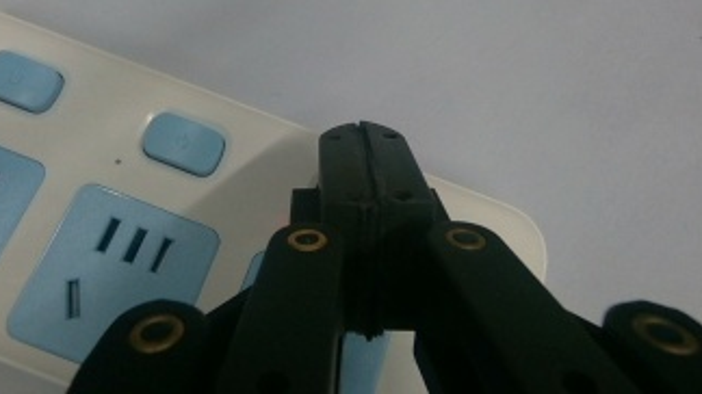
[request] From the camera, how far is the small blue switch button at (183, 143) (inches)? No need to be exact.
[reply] 4 in
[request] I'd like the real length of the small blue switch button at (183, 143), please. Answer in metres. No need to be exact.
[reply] 0.02 m
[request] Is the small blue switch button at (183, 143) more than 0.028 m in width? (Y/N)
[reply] N
